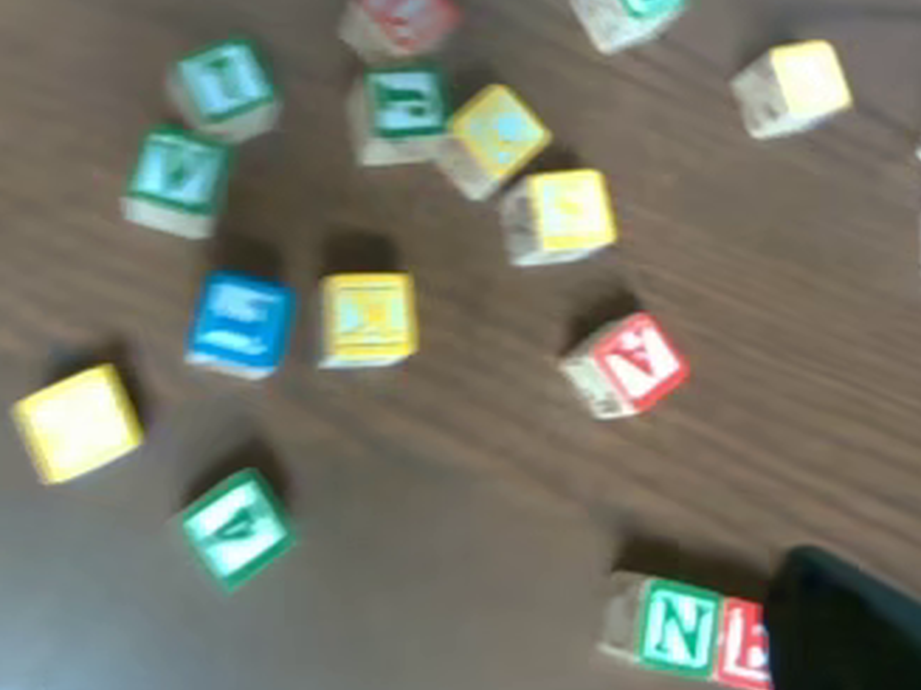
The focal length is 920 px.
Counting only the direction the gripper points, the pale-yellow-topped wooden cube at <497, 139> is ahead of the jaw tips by 11 inches.
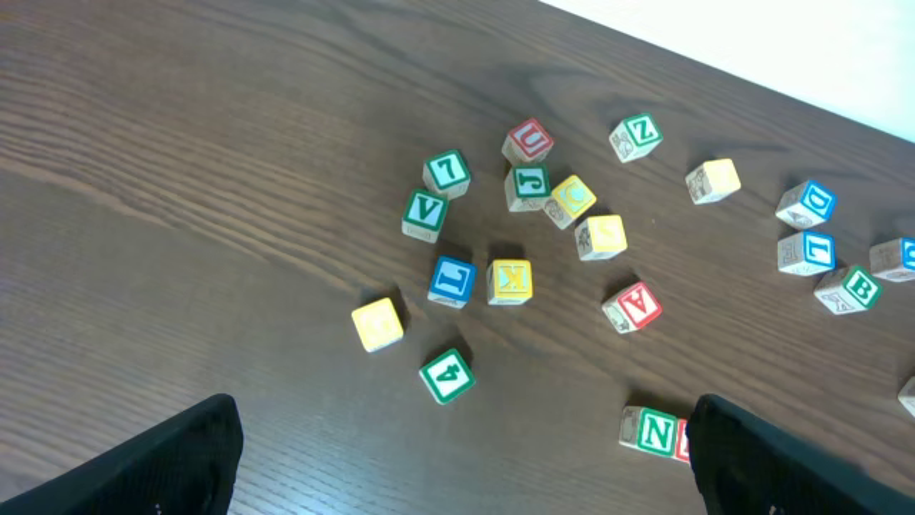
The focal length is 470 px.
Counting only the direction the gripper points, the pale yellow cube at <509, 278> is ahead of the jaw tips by 10 inches.
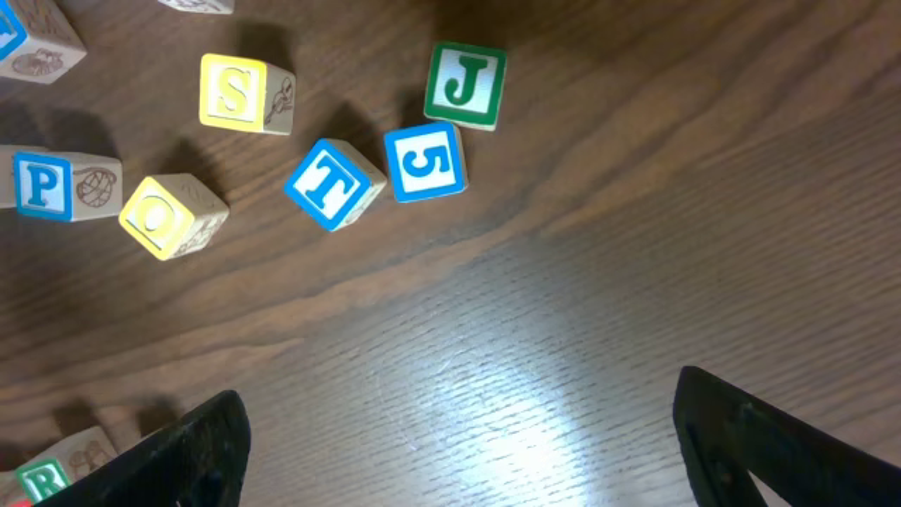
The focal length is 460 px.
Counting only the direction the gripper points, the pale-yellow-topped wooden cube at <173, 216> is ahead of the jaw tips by 5 inches.
